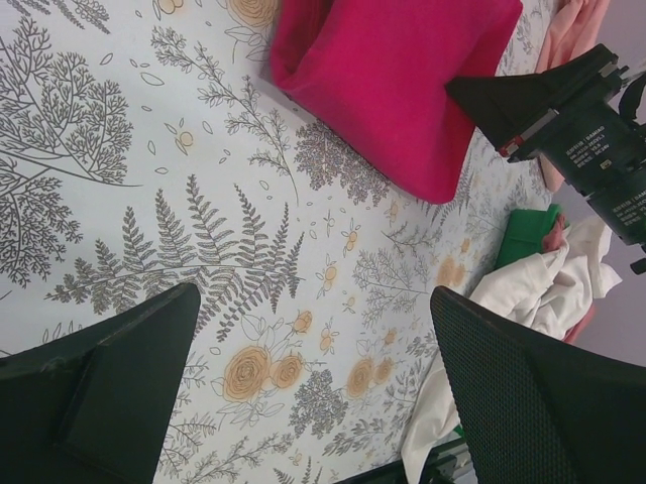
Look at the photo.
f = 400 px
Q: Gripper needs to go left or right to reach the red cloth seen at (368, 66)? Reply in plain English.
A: To center on the red cloth seen at (368, 66), the arm must translate right.
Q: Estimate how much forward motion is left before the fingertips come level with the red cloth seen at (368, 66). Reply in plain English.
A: Along the gripper's pointing direction, the red cloth seen at (368, 66) lies ahead of the fingertips by 16.1 cm.
